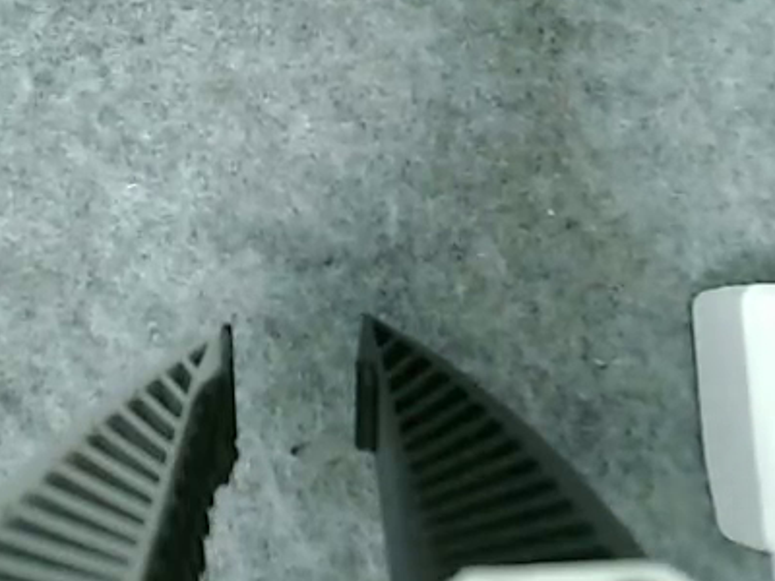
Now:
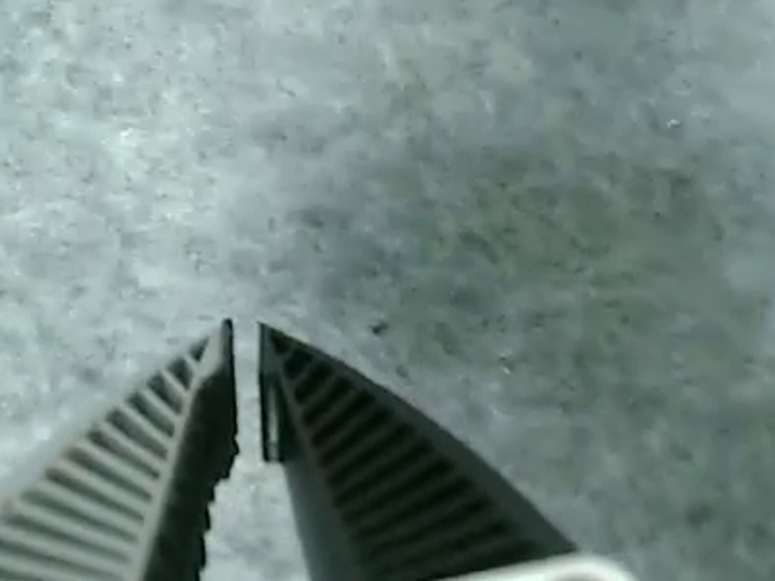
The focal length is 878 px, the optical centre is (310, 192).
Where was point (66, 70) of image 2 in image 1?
[99, 99]
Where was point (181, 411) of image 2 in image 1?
on the gripper
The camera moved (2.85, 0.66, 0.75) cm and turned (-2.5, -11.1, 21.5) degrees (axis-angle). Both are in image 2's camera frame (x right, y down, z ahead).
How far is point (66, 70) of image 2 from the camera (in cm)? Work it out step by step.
Same point in image 1: (99, 99)
Lens distortion: small
Corrected for the turn = (99, 99) rotated by (2.5, 11.1, -21.5) degrees = (243, 115)
Shift in x = 243 - 66 = 177 px
Pixels from centre = 243 - 310 = -67 px
Depth = (focal length * move right - pixels from centre * move ahead) / shift = (878 * 2.85 - (-67) * 0.75) / 177 = (2502.3 - (-50.25)) / 177 = 2552.55 / 177 = 14.4 cm
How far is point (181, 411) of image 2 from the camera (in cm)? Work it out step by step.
Same point in image 1: it moves with the camera, so can't triangulate
Depth by eye ≈ 10.4 cm
